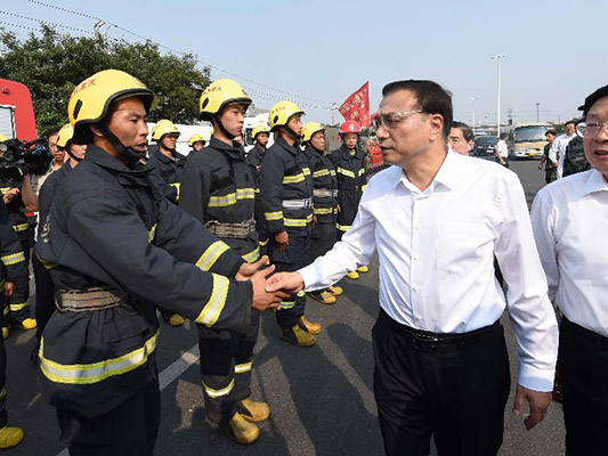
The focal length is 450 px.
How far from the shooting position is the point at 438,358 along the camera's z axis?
1806 mm

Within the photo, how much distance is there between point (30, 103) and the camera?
9.15 metres

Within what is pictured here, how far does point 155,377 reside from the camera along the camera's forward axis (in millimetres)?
2283

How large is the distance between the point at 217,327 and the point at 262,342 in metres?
2.87

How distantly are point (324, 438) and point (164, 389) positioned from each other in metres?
1.49

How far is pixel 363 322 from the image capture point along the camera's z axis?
5.14m

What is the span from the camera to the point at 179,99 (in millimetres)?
26452

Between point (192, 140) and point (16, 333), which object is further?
point (192, 140)

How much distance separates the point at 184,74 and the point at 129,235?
27600mm

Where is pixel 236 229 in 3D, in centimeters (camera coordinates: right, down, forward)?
(-50, 1, 336)

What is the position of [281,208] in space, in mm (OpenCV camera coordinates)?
(-234, -206, 4613)

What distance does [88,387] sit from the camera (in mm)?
1943

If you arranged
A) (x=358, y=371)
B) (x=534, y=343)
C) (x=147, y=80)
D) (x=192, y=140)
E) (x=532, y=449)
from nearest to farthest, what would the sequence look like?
(x=534, y=343) < (x=532, y=449) < (x=358, y=371) < (x=192, y=140) < (x=147, y=80)

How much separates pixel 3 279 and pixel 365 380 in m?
2.89

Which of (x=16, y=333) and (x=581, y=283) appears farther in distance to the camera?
(x=16, y=333)

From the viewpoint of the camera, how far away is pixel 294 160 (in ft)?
16.3

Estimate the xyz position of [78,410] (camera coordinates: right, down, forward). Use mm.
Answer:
(-958, 777, 1924)

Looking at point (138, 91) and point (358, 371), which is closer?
point (138, 91)

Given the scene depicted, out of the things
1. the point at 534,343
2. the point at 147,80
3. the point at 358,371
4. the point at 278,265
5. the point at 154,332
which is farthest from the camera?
the point at 147,80

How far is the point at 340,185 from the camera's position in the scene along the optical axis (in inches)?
284

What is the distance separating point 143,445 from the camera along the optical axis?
6.96ft

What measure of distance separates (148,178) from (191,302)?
2.34 ft

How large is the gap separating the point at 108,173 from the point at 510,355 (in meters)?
3.84
